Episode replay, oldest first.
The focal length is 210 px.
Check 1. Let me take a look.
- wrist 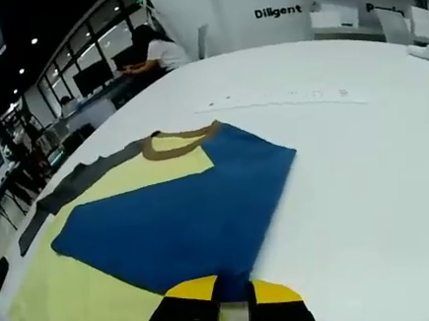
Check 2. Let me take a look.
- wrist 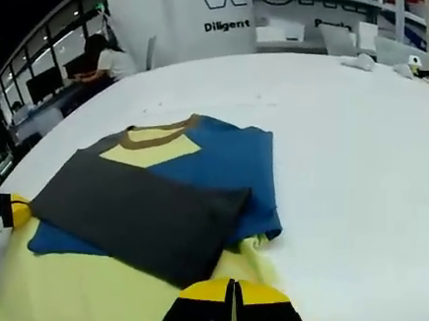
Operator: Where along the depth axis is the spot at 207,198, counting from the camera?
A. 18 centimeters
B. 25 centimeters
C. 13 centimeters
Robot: A
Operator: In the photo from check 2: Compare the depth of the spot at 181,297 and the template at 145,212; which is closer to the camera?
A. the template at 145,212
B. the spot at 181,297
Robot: B
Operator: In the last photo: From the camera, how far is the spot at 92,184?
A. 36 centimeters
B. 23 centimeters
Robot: B
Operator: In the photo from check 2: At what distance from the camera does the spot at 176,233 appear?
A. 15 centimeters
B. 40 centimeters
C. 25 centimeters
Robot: A
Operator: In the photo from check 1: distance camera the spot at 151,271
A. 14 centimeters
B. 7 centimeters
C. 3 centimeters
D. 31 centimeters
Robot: A
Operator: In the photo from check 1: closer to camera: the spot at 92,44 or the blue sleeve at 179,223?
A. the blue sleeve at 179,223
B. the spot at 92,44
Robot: A
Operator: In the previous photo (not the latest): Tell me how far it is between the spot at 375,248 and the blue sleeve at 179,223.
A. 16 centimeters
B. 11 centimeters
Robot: A
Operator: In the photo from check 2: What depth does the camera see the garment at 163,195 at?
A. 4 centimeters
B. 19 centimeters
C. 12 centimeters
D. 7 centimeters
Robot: B
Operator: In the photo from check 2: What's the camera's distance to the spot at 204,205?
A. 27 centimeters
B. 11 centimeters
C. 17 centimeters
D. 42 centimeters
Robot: C
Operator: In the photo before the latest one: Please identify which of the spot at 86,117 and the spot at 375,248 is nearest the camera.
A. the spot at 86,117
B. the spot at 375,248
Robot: B
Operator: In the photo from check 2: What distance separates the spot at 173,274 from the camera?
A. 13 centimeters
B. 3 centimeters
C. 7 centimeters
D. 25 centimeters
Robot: A
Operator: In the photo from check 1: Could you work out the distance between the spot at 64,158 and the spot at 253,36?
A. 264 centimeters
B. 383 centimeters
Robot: B
